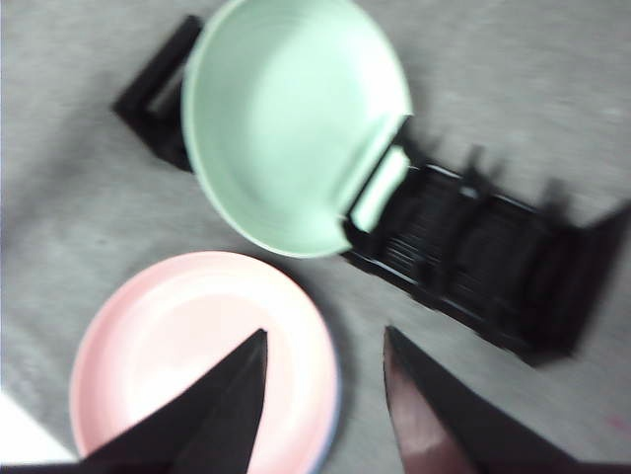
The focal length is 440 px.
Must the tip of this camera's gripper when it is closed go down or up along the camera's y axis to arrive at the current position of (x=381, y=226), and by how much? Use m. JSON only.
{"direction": "up", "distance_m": 0.037}

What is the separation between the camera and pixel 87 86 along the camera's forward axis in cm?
50.6

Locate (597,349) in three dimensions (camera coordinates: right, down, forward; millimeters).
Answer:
(210, 87, 341)

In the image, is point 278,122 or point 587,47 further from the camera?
point 587,47

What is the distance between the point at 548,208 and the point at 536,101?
0.452 ft

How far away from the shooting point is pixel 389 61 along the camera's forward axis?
1.201ft

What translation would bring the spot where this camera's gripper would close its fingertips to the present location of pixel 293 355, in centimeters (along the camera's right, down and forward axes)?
(-2.6, 6.9, 24.1)

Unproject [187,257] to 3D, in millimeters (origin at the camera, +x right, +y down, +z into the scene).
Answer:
(-115, 18, 376)

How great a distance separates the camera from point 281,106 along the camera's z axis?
347 millimetres

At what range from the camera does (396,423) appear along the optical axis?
0.11 m

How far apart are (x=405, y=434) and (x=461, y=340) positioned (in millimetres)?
277

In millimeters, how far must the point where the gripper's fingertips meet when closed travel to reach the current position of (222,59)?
241

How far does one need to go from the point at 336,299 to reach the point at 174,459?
31.7 cm

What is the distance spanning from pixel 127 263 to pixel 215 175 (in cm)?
17.4

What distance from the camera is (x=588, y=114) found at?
412mm

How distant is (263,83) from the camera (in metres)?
0.34

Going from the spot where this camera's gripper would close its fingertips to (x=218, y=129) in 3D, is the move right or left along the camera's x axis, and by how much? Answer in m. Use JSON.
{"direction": "left", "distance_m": 0.074}

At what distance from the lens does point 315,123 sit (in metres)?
0.36

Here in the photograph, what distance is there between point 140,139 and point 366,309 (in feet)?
0.97

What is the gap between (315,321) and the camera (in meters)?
0.35

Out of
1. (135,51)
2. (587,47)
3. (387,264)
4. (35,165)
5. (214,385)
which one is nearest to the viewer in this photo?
(214,385)

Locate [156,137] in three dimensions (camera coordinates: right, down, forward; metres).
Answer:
(-0.158, -0.092, 0.421)

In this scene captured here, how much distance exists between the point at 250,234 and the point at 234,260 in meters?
0.07

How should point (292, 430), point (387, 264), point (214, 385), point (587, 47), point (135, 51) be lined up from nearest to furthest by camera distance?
1. point (214, 385)
2. point (292, 430)
3. point (387, 264)
4. point (587, 47)
5. point (135, 51)

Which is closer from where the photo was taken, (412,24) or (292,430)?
(292,430)

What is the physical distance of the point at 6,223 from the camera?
1.484 ft
